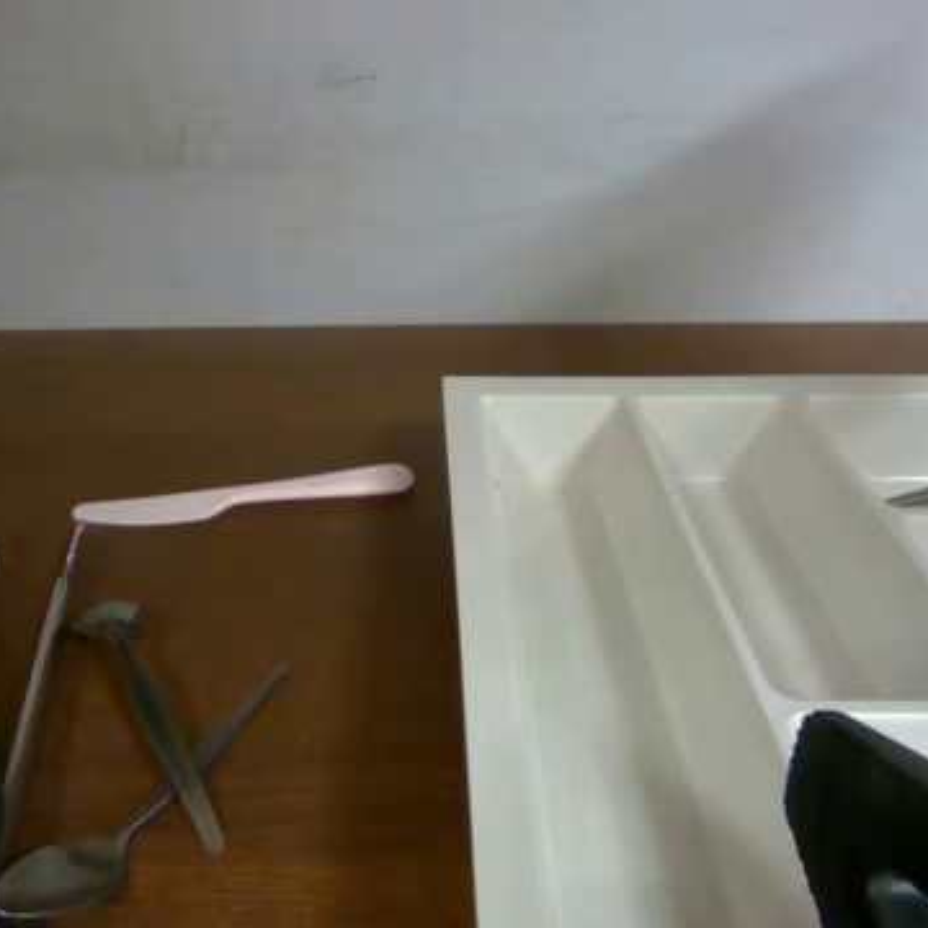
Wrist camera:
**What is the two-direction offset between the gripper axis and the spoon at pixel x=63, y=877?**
0.105 m to the left / 0.157 m down

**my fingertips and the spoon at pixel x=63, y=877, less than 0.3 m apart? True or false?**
True

